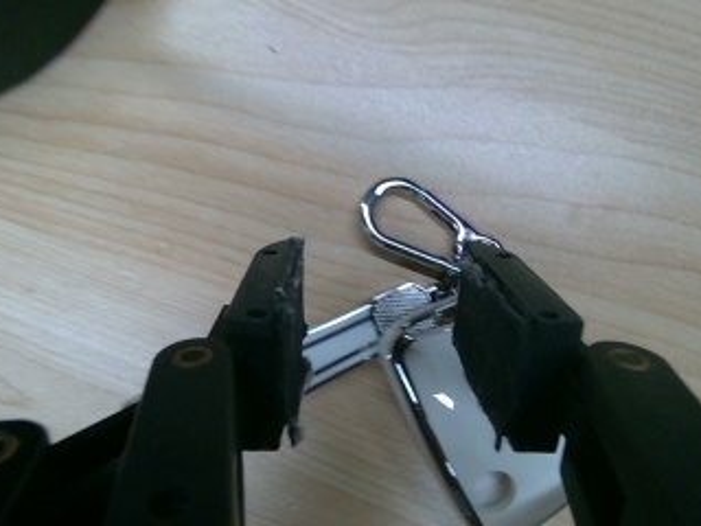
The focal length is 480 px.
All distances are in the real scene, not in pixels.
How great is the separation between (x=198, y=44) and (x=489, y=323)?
0.118 metres

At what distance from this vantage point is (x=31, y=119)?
140 mm

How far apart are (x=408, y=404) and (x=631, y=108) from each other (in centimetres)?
11.2

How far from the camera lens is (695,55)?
0.145m

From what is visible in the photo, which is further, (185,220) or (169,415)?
(185,220)

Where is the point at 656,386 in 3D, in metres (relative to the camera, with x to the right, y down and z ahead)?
(0.041, 0.017, 0.065)

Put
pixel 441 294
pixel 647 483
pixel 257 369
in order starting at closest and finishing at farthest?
pixel 647 483 → pixel 257 369 → pixel 441 294

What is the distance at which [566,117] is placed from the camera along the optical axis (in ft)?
0.474

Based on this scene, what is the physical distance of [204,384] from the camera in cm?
6.4

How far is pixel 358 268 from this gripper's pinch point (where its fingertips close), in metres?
0.031

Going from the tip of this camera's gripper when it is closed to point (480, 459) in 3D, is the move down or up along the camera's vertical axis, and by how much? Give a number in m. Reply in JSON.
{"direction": "down", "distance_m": 0.044}

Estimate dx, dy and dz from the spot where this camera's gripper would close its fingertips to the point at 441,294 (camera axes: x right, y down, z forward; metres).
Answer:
(0.019, 0.003, 0.024)

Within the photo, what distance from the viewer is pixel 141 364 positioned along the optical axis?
140 millimetres

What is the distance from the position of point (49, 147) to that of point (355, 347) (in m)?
0.109

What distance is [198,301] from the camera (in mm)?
141

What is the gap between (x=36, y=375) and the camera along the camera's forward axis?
0.458 ft

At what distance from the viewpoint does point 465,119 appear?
0.144m

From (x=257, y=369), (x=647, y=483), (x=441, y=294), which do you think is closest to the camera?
(x=647, y=483)

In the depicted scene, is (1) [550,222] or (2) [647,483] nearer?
(2) [647,483]

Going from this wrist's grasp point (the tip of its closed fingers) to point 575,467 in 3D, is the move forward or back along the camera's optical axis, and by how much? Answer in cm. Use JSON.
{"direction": "back", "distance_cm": 4.3}

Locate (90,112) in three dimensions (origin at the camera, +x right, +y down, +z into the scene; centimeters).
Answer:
(-7.8, -4.5, 14.1)

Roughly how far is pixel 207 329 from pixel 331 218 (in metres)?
0.050

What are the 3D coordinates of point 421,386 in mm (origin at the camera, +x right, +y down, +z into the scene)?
(17, 30, 115)

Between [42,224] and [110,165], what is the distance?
27mm

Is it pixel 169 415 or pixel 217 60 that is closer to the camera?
pixel 169 415

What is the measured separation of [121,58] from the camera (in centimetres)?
14.1
